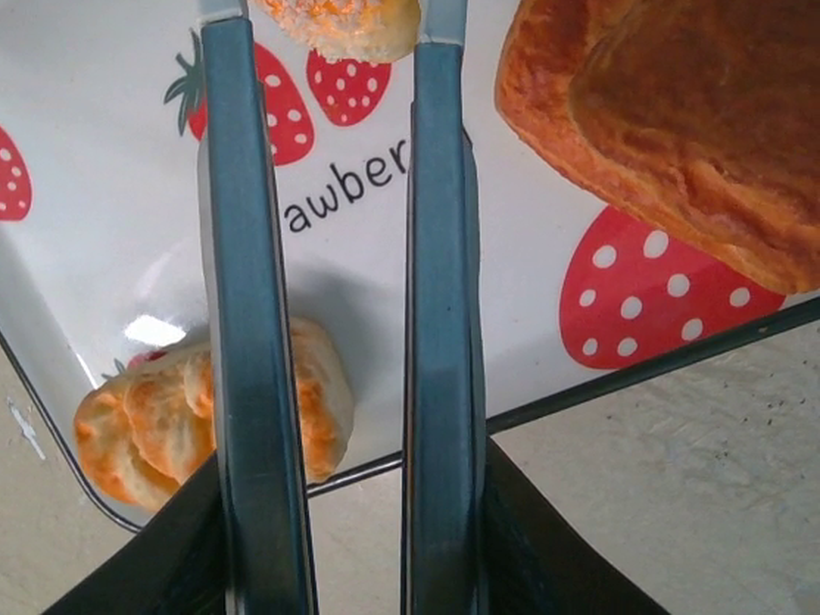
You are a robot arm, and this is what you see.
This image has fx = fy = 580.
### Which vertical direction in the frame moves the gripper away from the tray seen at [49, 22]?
down

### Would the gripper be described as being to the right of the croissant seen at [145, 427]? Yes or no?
yes

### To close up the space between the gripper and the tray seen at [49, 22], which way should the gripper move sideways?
left

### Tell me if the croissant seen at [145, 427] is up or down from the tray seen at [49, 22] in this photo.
down

